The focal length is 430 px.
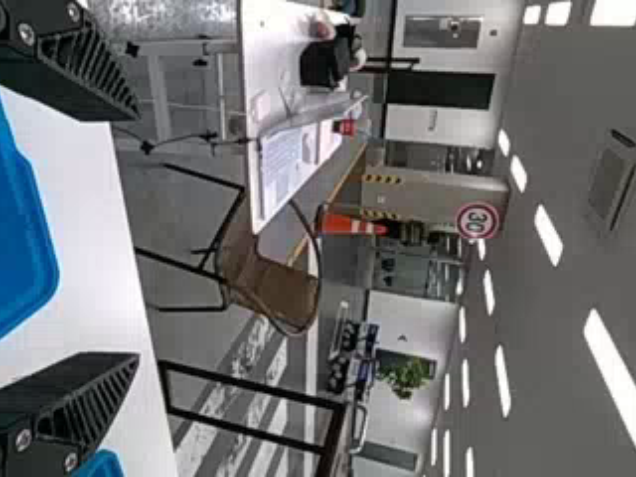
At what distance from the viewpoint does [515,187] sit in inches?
287.24

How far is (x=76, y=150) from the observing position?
18.07 inches

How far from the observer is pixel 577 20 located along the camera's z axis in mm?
5362

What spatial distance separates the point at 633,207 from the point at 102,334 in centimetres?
397.5

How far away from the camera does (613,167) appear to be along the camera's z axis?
12.313 feet

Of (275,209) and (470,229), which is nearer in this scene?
(275,209)

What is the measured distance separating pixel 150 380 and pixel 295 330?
4.075 ft

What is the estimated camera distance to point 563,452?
402.9 centimetres

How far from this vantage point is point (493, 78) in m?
8.857

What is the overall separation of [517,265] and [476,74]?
14.689 feet

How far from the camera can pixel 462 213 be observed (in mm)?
4842

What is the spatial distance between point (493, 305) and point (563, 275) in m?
2.895

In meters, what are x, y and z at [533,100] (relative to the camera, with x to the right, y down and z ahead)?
(3.375, -2.175, 6.899)

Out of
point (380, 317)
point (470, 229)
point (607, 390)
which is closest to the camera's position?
point (607, 390)

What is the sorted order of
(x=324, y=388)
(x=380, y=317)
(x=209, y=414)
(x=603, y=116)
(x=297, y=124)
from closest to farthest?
(x=297, y=124) < (x=209, y=414) < (x=603, y=116) < (x=324, y=388) < (x=380, y=317)

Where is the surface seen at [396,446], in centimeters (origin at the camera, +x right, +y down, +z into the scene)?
(161.7, 432.4, 901.0)

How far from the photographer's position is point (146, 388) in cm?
65.3

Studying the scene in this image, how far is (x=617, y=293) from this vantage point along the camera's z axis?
11.481ft

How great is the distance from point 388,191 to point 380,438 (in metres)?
5.140

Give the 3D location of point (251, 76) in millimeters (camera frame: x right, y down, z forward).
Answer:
(-162, -392, 1028)

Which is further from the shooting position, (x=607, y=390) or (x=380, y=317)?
(x=380, y=317)

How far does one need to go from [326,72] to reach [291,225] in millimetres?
3006

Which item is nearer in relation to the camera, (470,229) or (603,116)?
(603,116)
